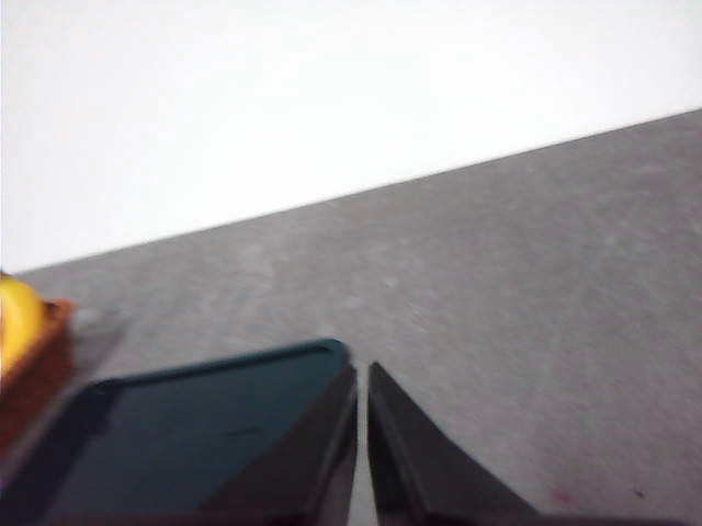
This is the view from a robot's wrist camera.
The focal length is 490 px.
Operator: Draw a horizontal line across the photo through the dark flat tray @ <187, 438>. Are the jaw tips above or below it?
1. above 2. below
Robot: 1. above
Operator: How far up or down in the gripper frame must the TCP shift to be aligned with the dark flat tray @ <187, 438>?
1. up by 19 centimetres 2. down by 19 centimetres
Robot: 2. down by 19 centimetres
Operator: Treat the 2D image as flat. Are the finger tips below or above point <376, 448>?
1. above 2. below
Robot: 1. above
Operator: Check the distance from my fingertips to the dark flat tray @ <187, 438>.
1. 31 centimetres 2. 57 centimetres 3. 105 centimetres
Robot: 1. 31 centimetres
